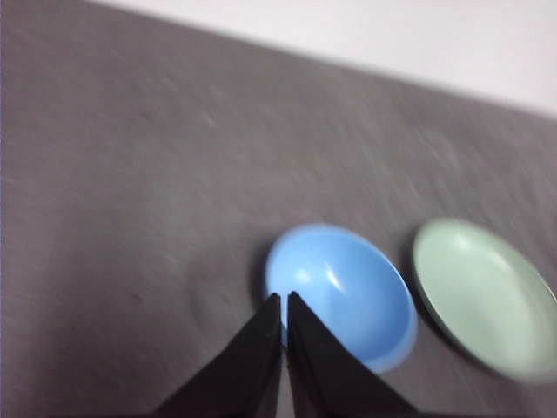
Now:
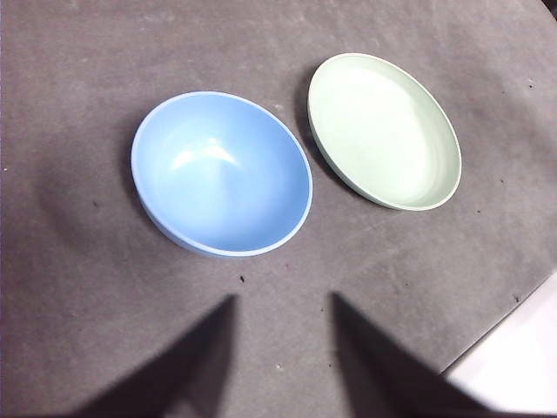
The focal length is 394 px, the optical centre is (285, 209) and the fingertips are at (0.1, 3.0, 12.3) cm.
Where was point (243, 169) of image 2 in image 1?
[349, 297]
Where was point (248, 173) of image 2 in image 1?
[353, 302]
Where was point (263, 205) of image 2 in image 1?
[362, 328]
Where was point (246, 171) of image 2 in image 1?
[351, 300]
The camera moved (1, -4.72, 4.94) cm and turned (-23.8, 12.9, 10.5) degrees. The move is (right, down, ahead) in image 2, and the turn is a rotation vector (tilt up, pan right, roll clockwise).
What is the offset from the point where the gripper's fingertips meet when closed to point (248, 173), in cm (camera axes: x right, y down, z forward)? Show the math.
Match in image 1: (353, 302)
Lens distortion: small
With the camera's turn undone = (353, 302) rotated by (23.8, -12.9, -10.5) degrees = (263, 130)
Disparity in y = 130 - 173 = -43 px
Pixels from centre = 130 - 209 = -79 px
Depth = (focal length * move down - pixels from centre * move ahead) / disparity = (394 * (-4.72) - (-79) * 4.94) / (-43) = (-1859.68 - (-390.26)) / (-43) = -1469.42 / (-43) = 34.2 cm
Right of the camera = (x - centre x) * depth / focal length = (248 - 285) * 34.2 / 394 = -3.2 cm
Down from the camera = (y - centre y) * depth / focal length = (173 - 209) * 34.2 / 394 = -3.1 cm
Offset = (right, down, depth) - fingertips = (-3.2, -3.1, 34.2) - (0.1, 3.0, 12.3) = (-3.3, -6.1, 21.9) cm
Between the fingers? no
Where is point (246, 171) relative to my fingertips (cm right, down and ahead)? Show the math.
Match in image 1: (351, 300)
Lens distortion: small
With the camera's turn undone = (351, 300) rotated by (23.8, -12.9, -10.5) degrees = (261, 129)
Disparity in y = 129 - 171 = -42 px
Pixels from centre = 129 - 209 = -80 px
Depth = (focal length * move down - pixels from centre * move ahead) / disparity = (394 * (-4.72) - (-80) * 4.94) / (-42) = (-1859.68 - (-395.2)) / (-42) = -1464.48 / (-42) = 34.9 cm
Right of the camera = (x - centre x) * depth / focal length = (246 - 285) * 34.9 / 394 = -3.5 cm
Down from the camera = (y - centre y) * depth / focal length = (171 - 209) * 34.9 / 394 = -3.4 cm
Offset = (right, down, depth) - fingertips = (-3.5, -3.4, 34.9) - (0.1, 3.0, 12.3) = (-3.6, -6.4, 22.6) cm
Between the fingers? no
